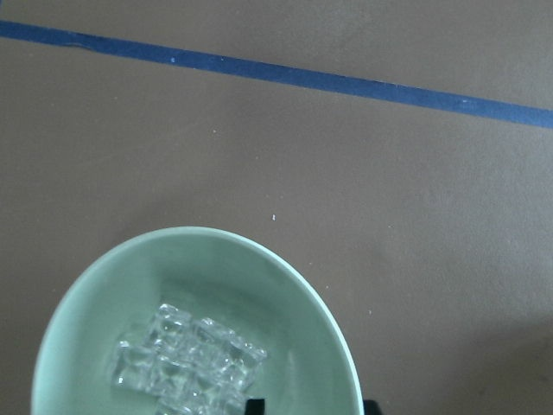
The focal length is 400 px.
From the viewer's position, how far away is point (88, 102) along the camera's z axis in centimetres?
22.6

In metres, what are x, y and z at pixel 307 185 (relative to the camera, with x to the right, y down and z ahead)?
(0.016, -0.011, 0.219)

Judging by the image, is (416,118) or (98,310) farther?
(416,118)

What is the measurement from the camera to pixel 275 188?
0.219 metres

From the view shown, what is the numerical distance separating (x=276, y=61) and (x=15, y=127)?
0.500 feet

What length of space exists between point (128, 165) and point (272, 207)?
8.3 centimetres

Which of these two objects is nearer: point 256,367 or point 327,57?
point 256,367

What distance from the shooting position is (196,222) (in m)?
0.218

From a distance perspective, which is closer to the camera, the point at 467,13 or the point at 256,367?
the point at 256,367

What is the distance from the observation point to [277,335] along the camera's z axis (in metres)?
0.204

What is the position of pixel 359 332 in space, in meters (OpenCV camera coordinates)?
(0.043, 0.066, 0.210)

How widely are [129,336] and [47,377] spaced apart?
0.123 ft

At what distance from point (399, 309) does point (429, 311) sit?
1.5 cm

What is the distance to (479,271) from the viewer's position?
21.2cm

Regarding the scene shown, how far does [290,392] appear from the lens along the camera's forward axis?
0.201 metres

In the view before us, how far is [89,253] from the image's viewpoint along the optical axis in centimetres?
21.8

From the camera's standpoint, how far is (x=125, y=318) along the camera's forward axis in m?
0.197

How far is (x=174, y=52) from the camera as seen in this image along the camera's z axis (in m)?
0.227

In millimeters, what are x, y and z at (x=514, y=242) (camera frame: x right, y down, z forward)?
(127, 19, 213)

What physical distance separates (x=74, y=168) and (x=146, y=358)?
0.111 m

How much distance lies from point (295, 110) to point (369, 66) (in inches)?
1.92
